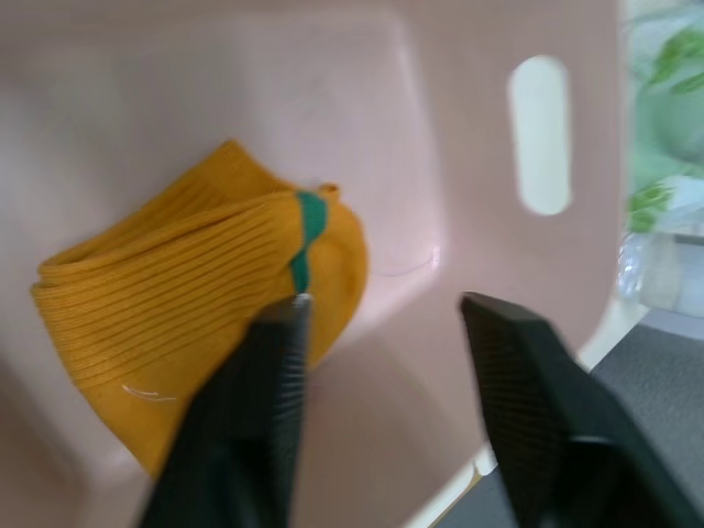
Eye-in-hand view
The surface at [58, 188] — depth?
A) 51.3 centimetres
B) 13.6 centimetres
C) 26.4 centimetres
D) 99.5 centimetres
B)
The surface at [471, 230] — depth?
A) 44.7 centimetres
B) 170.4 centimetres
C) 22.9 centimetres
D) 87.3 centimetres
C)
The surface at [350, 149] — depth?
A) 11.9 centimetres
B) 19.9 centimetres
B)
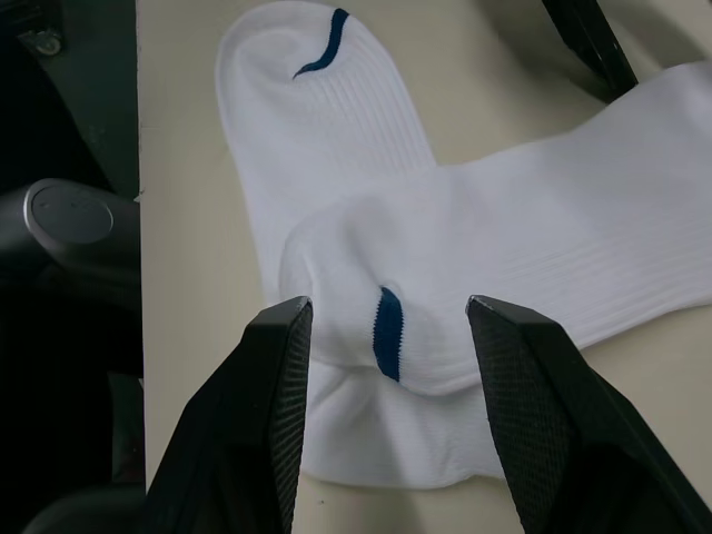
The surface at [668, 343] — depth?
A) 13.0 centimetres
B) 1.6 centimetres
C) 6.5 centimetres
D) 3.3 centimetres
A)
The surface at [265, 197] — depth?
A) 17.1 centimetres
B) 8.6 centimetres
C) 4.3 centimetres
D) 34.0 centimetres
A)
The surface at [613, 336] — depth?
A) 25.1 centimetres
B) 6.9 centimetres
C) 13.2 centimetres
C)
